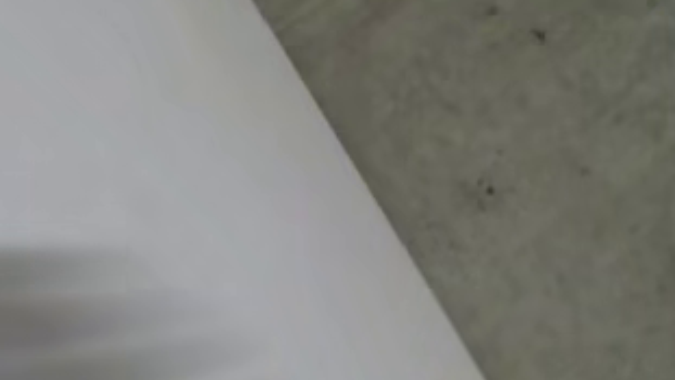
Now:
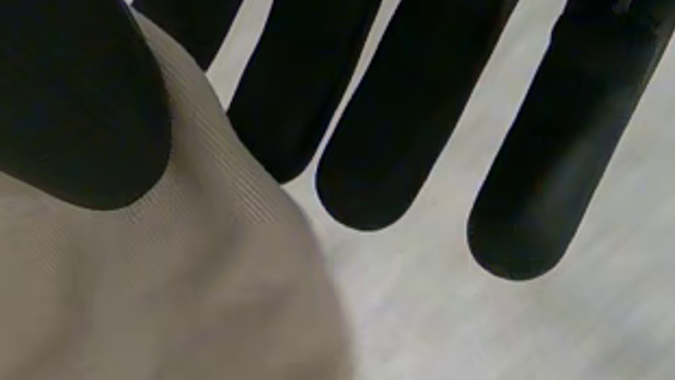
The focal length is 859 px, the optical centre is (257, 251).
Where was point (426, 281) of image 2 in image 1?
[568, 241]
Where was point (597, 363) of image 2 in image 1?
out of view
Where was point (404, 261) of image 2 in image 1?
[552, 218]
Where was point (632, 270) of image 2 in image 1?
out of view
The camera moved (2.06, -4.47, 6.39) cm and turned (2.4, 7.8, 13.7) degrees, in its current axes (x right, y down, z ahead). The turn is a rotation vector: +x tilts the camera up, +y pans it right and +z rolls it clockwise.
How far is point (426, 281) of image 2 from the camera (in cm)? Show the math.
In image 1: (568, 241)
Lens distortion: small
Without the rotation = (568, 241) rotated by (-2.4, -7.8, -13.7) degrees = (435, 219)
Shift in y = 219 − 281 = -62 px
Pixels from centre = 219 − 251 = -32 px
Depth = (focal length × move down − pixels from centre × move ahead) / shift = (859 × (-4.47) − (-32) × 6.39) / (-62) = (-3839.73 − (-204.48)) / (-62) = -3635.25 / (-62) = 58.6 cm
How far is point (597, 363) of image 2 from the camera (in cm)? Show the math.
In image 1: out of view, so can't triangulate
Depth by eye ≈ 54.6 cm
